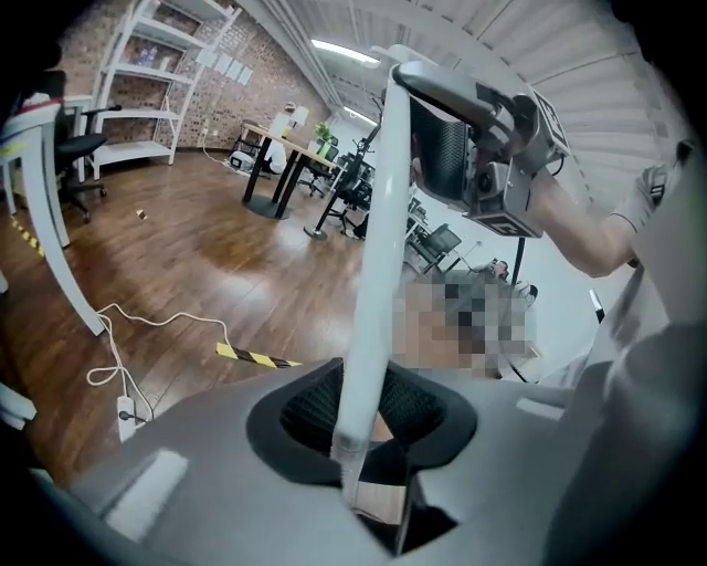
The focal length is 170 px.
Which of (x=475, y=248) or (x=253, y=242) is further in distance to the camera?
(x=475, y=248)

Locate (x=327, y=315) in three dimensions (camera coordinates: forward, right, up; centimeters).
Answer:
(109.3, -18.2, -25.7)

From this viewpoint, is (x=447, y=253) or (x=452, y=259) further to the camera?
(x=452, y=259)

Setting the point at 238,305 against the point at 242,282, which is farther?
the point at 242,282

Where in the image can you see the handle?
(370, 276)

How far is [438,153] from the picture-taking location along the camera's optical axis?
0.133 metres

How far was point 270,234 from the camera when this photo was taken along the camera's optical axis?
4.509 feet

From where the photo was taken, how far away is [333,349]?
91.9 cm

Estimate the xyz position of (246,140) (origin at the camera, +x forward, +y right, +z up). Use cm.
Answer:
(250.0, -222.5, 282.4)

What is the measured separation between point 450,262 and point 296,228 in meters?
3.234

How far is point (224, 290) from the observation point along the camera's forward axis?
2.543 feet

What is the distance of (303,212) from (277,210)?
57.9 centimetres

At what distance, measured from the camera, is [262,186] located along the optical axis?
2.090 m

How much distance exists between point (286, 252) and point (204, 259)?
0.629m

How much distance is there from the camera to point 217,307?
2.245 feet

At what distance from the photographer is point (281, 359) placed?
2.328ft

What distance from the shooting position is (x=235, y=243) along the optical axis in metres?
1.055

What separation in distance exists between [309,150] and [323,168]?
7.592 feet
